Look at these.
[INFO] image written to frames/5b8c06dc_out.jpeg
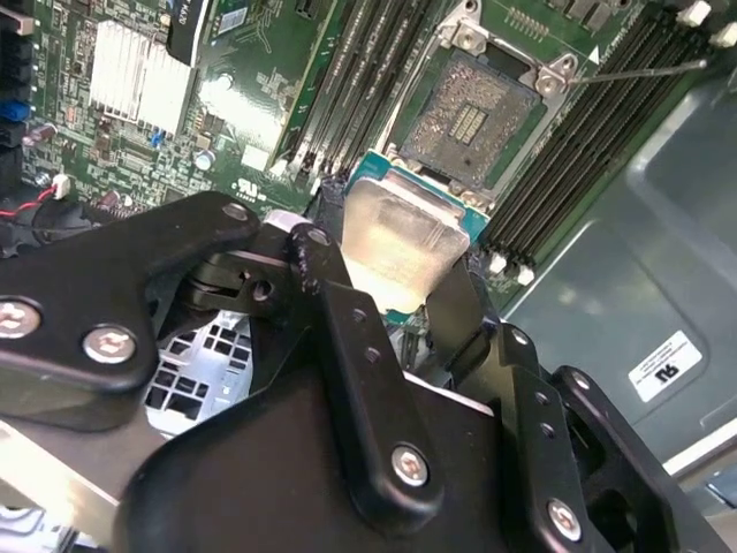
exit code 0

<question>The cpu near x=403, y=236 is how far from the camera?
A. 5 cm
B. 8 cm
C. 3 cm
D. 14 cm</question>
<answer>D. 14 cm</answer>
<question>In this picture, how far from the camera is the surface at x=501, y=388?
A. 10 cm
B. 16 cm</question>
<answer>A. 10 cm</answer>
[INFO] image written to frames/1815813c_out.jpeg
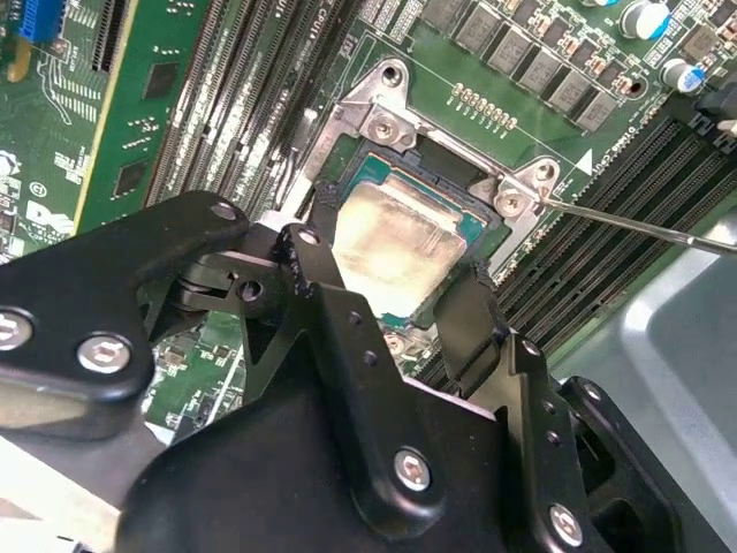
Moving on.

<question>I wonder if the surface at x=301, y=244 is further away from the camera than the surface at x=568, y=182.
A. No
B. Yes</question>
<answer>A. No</answer>
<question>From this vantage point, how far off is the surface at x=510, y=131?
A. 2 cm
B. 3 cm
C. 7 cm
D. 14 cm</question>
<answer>D. 14 cm</answer>
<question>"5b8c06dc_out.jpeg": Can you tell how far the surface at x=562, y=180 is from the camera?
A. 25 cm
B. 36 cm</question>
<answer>A. 25 cm</answer>
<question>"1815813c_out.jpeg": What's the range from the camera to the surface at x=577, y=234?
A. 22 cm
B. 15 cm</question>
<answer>B. 15 cm</answer>
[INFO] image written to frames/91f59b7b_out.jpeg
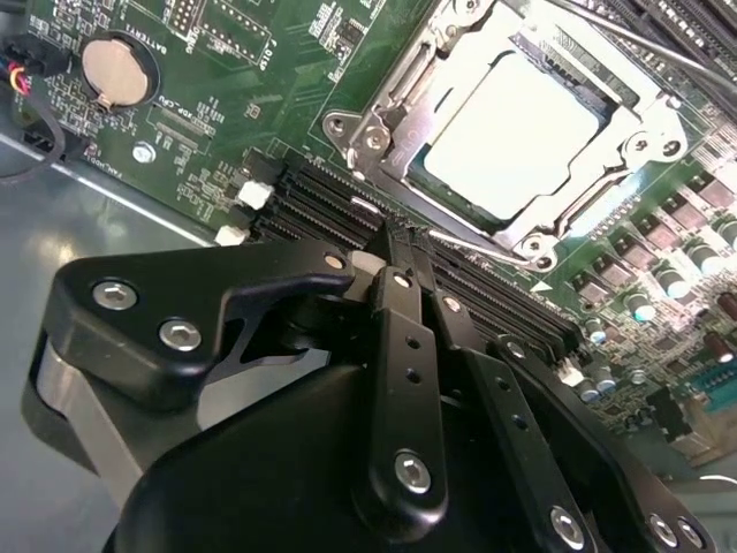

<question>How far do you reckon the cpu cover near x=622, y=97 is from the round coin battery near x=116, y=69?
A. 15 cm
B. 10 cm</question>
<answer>A. 15 cm</answer>
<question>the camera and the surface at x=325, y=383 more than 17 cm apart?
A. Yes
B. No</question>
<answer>B. No</answer>
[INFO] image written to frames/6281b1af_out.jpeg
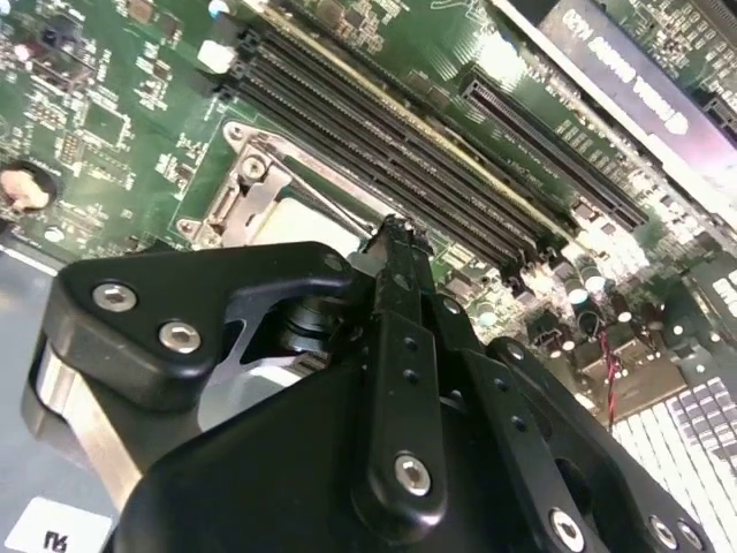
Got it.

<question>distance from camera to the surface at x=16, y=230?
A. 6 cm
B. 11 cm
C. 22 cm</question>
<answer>C. 22 cm</answer>
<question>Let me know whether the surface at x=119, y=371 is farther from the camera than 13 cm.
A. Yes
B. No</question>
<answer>B. No</answer>
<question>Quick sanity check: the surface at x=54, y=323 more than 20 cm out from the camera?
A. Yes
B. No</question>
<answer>B. No</answer>
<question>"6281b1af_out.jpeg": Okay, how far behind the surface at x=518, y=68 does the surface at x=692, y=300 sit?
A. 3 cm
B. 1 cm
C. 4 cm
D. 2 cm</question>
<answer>C. 4 cm</answer>
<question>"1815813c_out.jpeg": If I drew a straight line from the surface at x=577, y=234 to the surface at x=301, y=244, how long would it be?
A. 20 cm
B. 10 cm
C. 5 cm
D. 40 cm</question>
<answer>B. 10 cm</answer>
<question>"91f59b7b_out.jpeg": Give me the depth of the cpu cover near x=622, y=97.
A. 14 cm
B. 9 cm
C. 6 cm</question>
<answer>A. 14 cm</answer>
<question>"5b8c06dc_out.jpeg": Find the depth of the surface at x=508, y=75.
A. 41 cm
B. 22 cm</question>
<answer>B. 22 cm</answer>
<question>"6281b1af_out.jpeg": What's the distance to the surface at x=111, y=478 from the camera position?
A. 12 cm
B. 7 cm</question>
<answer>B. 7 cm</answer>
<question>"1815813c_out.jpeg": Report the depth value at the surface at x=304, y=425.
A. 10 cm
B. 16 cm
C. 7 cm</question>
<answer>C. 7 cm</answer>
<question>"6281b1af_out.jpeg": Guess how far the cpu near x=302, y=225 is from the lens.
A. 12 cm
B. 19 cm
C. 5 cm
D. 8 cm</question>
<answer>B. 19 cm</answer>
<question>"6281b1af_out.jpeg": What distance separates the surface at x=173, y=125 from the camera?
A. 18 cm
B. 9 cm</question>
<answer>A. 18 cm</answer>
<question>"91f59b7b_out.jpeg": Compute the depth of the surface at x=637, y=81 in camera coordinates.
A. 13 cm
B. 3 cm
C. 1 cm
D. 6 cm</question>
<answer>A. 13 cm</answer>
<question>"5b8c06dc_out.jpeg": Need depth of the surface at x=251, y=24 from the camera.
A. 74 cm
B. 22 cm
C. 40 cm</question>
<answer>B. 22 cm</answer>
